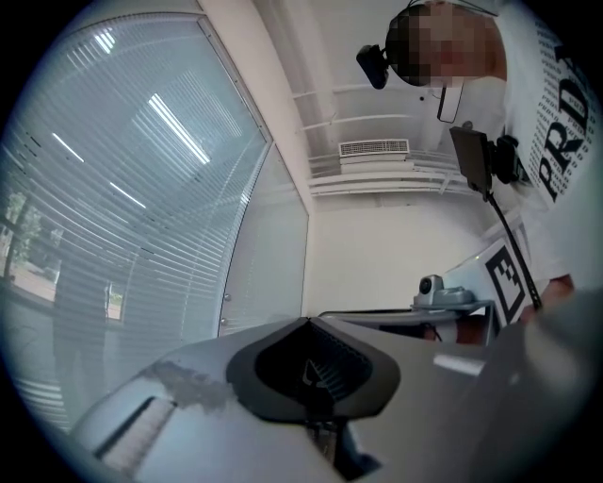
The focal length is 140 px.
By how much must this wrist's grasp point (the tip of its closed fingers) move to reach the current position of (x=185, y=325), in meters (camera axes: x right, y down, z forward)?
(-0.437, 0.252, 0.270)

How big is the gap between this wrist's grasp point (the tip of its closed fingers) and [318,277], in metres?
1.80

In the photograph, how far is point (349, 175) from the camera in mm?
1735

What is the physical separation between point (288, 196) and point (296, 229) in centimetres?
37.8

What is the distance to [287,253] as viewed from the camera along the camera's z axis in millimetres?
1336

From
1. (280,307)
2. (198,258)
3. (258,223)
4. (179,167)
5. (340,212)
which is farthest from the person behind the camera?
(340,212)

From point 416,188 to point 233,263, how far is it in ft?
8.10

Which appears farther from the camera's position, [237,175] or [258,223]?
[258,223]

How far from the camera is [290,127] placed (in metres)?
1.36

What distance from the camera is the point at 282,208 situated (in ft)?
4.04

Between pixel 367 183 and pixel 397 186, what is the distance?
1.462 ft

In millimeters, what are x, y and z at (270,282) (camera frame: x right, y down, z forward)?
(-242, 301, 1007)

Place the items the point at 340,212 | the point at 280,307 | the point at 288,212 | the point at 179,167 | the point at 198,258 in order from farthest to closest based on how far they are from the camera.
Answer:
the point at 340,212 > the point at 288,212 > the point at 280,307 > the point at 198,258 > the point at 179,167

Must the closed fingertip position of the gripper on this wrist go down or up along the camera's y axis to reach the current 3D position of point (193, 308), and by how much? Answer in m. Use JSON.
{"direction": "down", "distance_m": 0.198}

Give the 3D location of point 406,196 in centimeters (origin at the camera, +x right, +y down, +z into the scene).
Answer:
(176.9, -77.5, 208.1)

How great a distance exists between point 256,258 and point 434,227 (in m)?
2.55

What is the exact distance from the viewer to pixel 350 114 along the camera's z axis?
1.49 metres

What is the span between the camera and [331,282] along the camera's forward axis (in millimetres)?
1799

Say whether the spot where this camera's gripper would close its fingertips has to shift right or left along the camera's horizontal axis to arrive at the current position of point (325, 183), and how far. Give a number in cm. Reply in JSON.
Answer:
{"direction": "right", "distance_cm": 29.2}

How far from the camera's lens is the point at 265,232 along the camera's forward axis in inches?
37.88

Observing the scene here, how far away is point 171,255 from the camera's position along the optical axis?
1.210 ft

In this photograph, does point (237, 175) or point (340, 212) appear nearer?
point (237, 175)

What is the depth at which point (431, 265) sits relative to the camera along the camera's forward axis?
5.247 feet

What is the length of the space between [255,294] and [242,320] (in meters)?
0.18

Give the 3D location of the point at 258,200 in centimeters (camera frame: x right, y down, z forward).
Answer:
(-29.3, -26.7, 87.9)

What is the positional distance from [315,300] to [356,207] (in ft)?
5.06

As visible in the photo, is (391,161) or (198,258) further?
(391,161)
